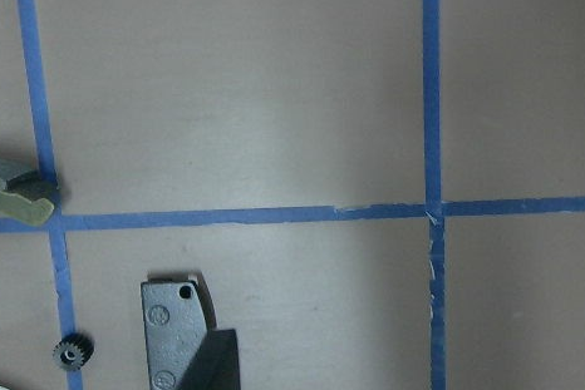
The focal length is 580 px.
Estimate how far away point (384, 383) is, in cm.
38.6
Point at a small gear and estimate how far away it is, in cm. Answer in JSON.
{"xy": [74, 351], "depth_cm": 37.2}
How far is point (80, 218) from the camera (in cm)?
36.7
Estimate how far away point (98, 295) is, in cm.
37.6
